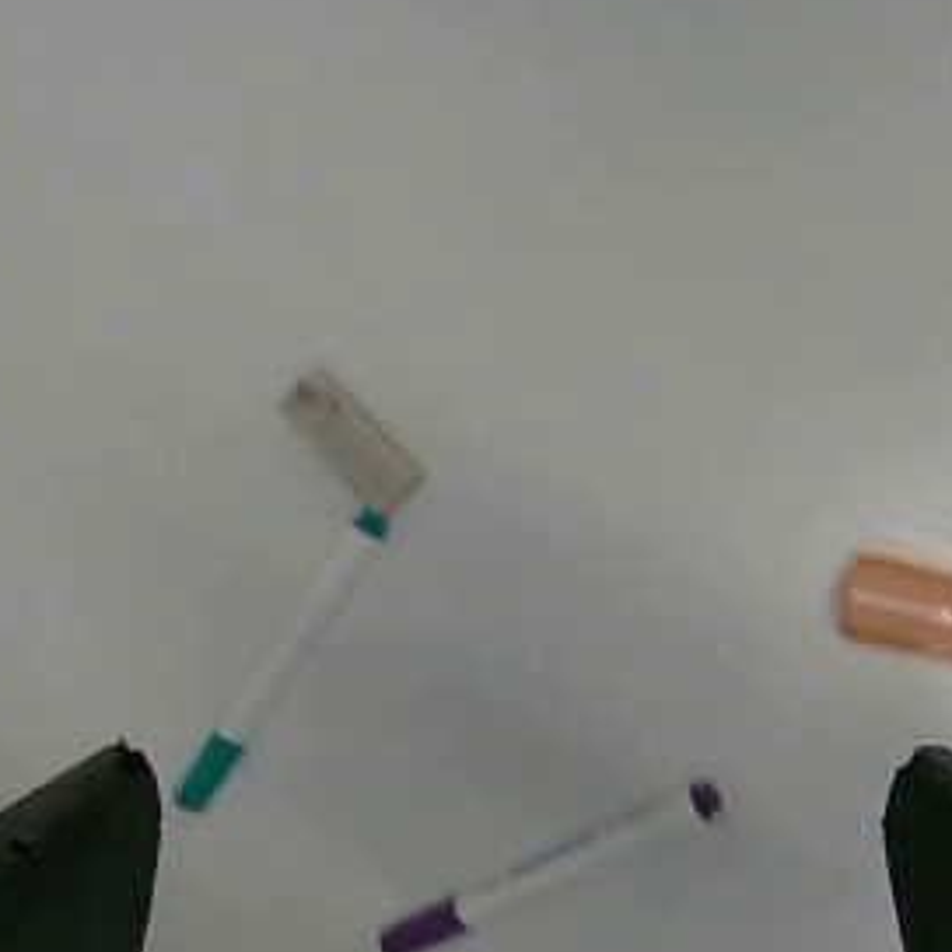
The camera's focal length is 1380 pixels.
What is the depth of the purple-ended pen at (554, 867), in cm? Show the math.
Real span ≈ 12.3 cm
Endpoints: (383, 947), (720, 791)
Span in pixels = √((720 − 383)² + (947 − 791)²) = 371 px
Distance from the camera = focal length × real span ÷ span in pixels = 1380 × 12.3 ÷ 371 = 45.8 cm
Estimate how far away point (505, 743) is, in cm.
45.4
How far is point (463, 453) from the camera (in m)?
0.47
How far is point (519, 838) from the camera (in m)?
0.45
